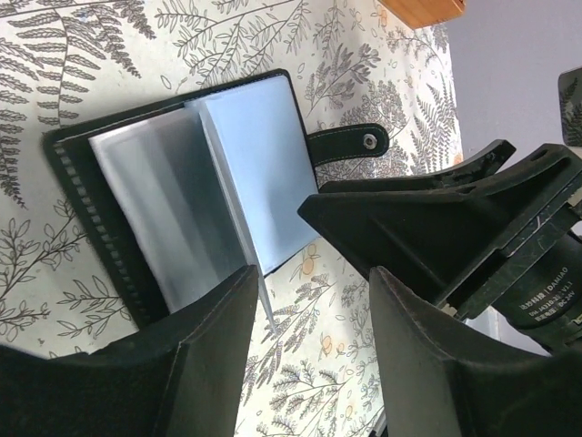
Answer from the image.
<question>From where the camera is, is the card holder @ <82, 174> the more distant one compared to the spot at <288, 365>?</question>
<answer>no</answer>
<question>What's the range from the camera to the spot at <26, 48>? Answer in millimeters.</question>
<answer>138</answer>
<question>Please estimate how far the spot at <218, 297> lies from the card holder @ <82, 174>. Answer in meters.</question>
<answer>0.078</answer>
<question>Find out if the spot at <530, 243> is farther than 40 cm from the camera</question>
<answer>no</answer>
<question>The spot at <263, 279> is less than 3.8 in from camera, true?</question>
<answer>no</answer>
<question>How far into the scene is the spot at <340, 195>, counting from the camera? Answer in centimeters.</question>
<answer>19.3</answer>
